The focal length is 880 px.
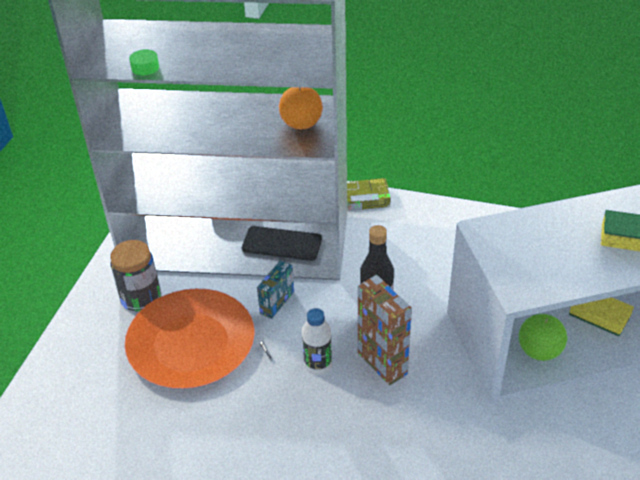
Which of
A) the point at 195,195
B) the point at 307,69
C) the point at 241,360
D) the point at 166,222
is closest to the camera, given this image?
the point at 307,69

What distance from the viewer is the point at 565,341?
4.869 feet

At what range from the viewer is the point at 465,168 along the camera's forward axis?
10.413 ft

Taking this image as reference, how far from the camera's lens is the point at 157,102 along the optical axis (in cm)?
162.1

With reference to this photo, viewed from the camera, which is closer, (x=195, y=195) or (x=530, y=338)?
(x=530, y=338)

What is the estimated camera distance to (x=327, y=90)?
11.680 ft

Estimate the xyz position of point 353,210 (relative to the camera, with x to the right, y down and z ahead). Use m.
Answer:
(0.070, -0.062, 1.834)

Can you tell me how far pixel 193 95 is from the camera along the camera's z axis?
163.4 centimetres

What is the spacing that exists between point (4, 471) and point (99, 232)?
1644 millimetres

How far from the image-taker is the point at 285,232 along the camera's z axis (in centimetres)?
177.4

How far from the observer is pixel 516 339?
155.4 centimetres

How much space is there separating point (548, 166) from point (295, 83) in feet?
6.49

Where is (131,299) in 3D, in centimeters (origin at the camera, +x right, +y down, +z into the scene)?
(-34.8, 11.0, 161.9)

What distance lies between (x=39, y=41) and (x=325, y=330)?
9.625ft

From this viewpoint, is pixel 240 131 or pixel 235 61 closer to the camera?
pixel 235 61

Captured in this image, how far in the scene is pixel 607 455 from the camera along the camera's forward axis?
4.579 ft

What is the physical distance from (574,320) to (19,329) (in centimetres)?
176.5
